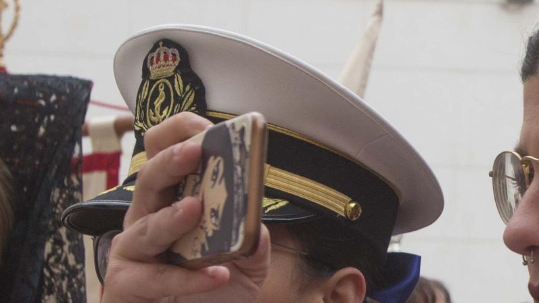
Of the spot at pixel (381, 184) and the smartphone, which sits deeper in the scene? Answer in a sentence.
=> The spot at pixel (381, 184) lies farther out.
Give me the range from the camera to the spot at pixel (185, 97). Tell me briefly.
=> Estimated at 1.33 m.
Estimate depth: the spot at pixel (402, 190). Answer in a sentence.
=> The depth is 1.47 m.
Could you tell me how far apart the smartphone at (225, 193) and the spot at pixel (228, 85) really are? Tell me briefly.
=> Best guess: 0.35 m.
how far the spot at pixel (402, 190) from the spot at pixel (185, 97)
Answer in a sentence.
=> The distance is about 0.20 m.
How far away from the viewer does the spot at pixel (228, 85) sit? Answer in a sentence.
=> It's 1.34 m away.
